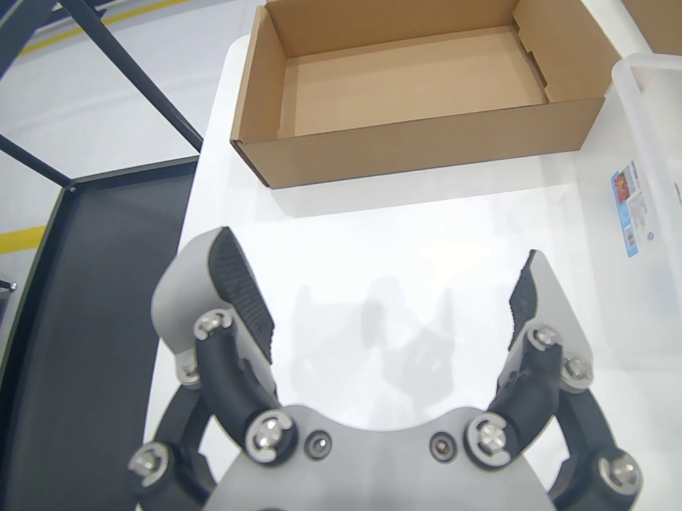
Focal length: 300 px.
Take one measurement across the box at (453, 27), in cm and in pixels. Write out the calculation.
True size ≈ 31.1 cm
Edges: (248, 54), (587, 11)
Size in the image = √((587 − 248)² + (54 − 11)²) = 342 px
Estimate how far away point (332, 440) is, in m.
0.062
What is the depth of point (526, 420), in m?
0.066
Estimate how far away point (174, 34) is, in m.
1.267
